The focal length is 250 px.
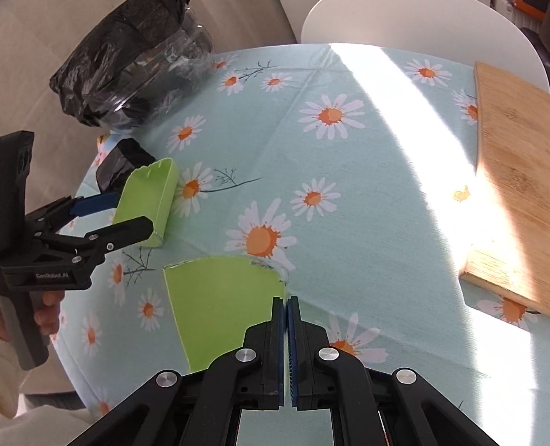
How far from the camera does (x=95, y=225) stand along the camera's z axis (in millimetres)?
309

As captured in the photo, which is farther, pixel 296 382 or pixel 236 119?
pixel 236 119

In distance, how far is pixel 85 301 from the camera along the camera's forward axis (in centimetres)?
26.2

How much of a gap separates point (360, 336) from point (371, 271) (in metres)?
0.04

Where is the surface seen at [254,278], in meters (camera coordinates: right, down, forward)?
(-0.012, 0.032, 0.145)

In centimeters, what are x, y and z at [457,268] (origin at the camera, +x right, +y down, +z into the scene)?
(12.2, 2.8, 13.6)

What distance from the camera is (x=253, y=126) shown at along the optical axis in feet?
0.83

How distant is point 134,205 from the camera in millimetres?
238

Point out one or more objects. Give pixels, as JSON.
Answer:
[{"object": "wooden cutting board", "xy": [539, 183]}]

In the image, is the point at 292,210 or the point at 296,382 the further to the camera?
the point at 292,210

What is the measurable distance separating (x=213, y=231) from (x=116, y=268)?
146 mm

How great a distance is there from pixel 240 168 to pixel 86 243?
0.15 m

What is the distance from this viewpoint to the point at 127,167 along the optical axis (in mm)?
255

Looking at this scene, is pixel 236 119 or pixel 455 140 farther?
pixel 236 119

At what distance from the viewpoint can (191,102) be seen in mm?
326

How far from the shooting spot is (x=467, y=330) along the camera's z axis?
11.8 cm

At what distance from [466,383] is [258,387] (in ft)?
0.48

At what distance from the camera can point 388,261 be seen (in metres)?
0.16
